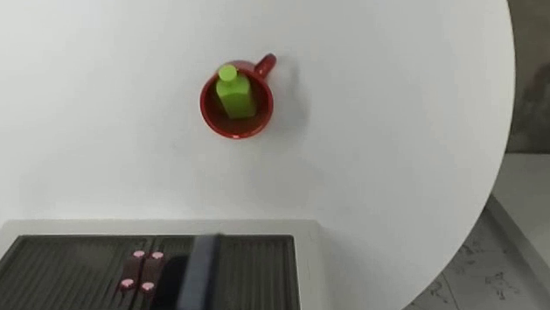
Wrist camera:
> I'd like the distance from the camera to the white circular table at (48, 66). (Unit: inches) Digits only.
34.7
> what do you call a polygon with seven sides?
a heptagon
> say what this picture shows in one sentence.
it's a view from above of a red mug holding a green bottle-shaped item on a white table, near a dark ridged panel in a pale frame.
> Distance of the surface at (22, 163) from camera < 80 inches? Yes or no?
Yes
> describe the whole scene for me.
a red mug with a green bottle-shaped object inside sits on a white table with a curved edge. below it is a dark ridged panel with a light frame, with a blurry dark shape in front of it. part of the floor shows past the table's edge on the right.
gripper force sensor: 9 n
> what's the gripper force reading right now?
9 n
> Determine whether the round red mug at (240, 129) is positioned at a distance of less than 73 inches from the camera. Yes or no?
Yes
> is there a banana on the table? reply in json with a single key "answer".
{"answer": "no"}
